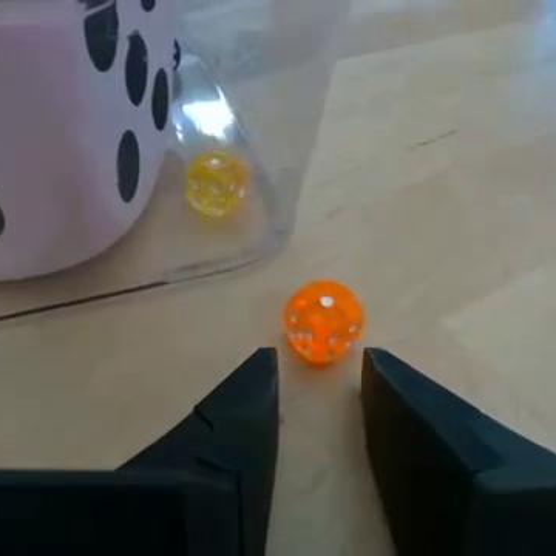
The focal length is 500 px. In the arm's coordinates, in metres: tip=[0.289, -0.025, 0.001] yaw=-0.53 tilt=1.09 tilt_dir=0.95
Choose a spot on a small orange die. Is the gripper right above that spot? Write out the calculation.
Small orange die: at (322, 311)
Going straight down, the gripper lands at: (304, 388)
Offset right in the picture ≈ 0.003 m
Offset up in the picture ≈ 0.015 m
Picture right, in the arm's axes = (cos(yaw), sin(yaw)) = (cos(-0.53), sin(-0.53)) = (0.863, -0.506)
Picture up, in the arm's axes = (-sin(yaw), cos(yaw)) = (0.506, 0.863)
Move = offset right * picture right + offset up * picture up = 0.003 * (0.863, -0.506) + 0.015 * (0.506, 0.863) = (0.010, 0.011) m
Target = tip + move = (0.289, -0.025) + (0.010, 0.011) = (0.299, -0.014) m
Distance to move = sqrt(0.010^2 + 0.011^2) = 0.015 m
Lined up (within 0.02 m)? 0.015 < 0.02, so yes
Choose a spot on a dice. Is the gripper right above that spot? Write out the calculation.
Dice: at (220, 169)
Going straight down, the gripper lands at: (304, 388)
Offset right in the picture ≈ -0.025 m
Offset up in the picture ≈ 0.065 m
Picture right, in the arm's axes = (cos(yaw), sin(yaw)) = (cos(-0.53), sin(-0.53)) = (0.863, -0.506)
Picture up, in the arm's axes = (-sin(yaw), cos(yaw)) = (0.506, 0.863)
Move = offset right * picture right + offset up * picture up = -0.025 * (0.863, -0.506) + 0.065 * (0.506, 0.863) = (0.011, 0.069) m
Target = tip + move = (0.289, -0.025) + (0.011, 0.069) = (0.300, 0.044) m
Distance to move = sqrt(0.011^2 + 0.069^2) = 0.070 m
Lined up (within 0.02 m)? 0.070 >= 0.02, so no
